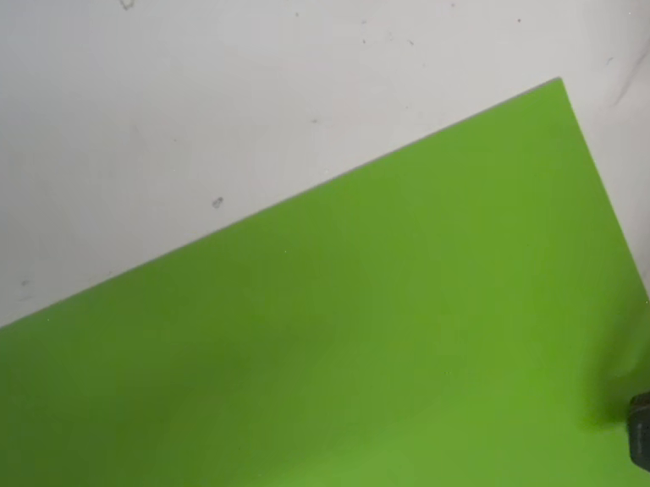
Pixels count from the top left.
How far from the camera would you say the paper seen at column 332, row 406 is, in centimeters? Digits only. 15.4
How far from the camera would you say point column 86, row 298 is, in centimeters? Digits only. 14.2
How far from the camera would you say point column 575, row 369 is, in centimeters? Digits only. 17.9
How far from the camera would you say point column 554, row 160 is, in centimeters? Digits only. 18.7
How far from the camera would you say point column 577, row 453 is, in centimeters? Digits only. 17.5
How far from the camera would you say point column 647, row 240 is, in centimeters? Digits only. 19.5
